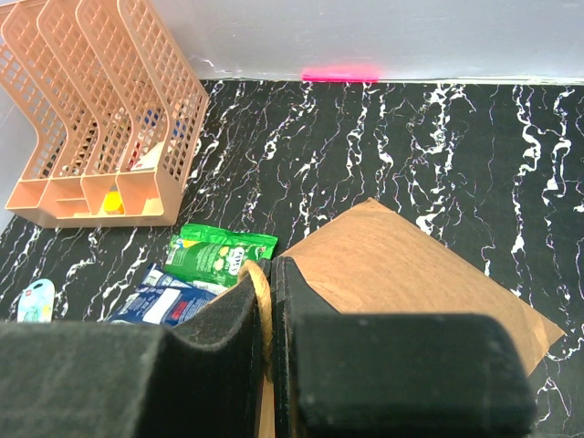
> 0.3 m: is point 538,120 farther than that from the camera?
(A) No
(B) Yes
B
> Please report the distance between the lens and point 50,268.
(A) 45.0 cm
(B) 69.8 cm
B
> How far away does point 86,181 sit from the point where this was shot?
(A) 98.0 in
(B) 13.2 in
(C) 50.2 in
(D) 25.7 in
D
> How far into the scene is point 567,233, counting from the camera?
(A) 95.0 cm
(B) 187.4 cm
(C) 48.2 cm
C
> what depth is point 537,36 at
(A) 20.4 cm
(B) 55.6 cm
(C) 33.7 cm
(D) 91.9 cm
B
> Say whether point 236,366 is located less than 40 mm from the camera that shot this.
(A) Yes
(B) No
B
